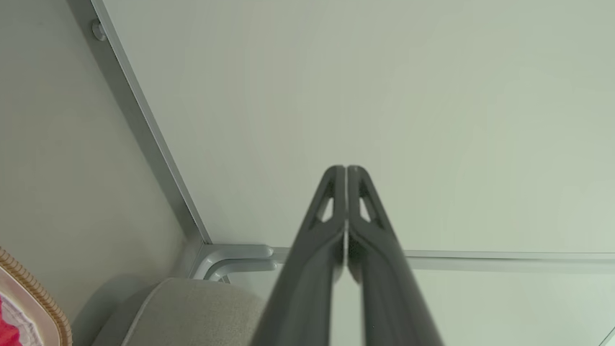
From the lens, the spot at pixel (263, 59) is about 58.6 centimeters away.
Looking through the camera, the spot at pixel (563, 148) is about 58.7 centimeters away.
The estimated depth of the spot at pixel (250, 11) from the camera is 53.9 centimeters.
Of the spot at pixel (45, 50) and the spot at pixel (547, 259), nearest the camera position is the spot at pixel (45, 50).
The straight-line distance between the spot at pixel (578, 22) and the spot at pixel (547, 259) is 54.5 centimeters.
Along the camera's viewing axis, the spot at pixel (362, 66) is 56.6 centimeters out.
